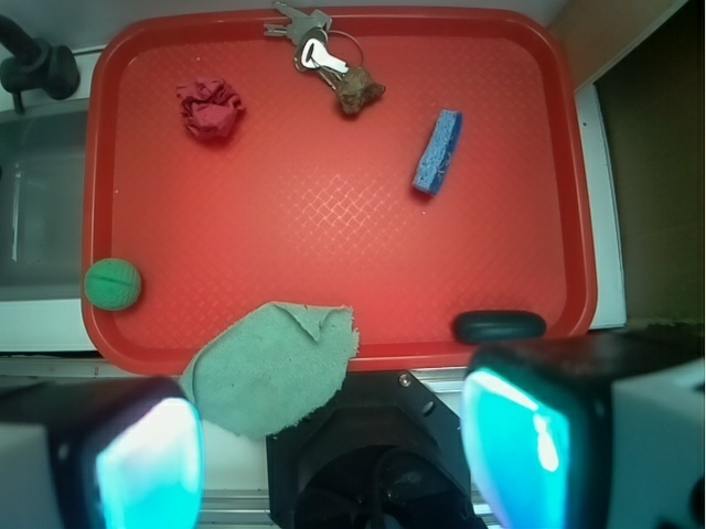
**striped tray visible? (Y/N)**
N

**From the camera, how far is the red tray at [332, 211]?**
The scene depth at the red tray at [332, 211] is 319 millimeters.

